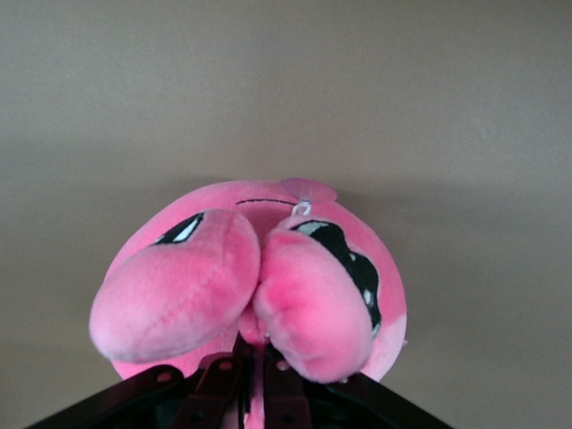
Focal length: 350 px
Q: Depth reading at the plush located at (179,286), in cm?
A: Close to 10.3 centimeters.
Q: Depth reading at the point at (286,168), in cm?
A: Close to 25.4 centimeters.
Q: Depth reading at the point at (413,288), in cm?
A: Close to 27.4 centimeters.
Q: Depth reading at the point at (304,144), in cm?
A: Close to 25.0 centimeters.
Q: Depth reading at the point at (425,51), in cm?
A: Close to 23.7 centimeters.
Q: Depth reading at the point at (29,38), in cm?
A: Close to 23.5 centimeters.
Q: The point at (514,173) — depth, in cm?
A: Its depth is about 25.4 centimeters.
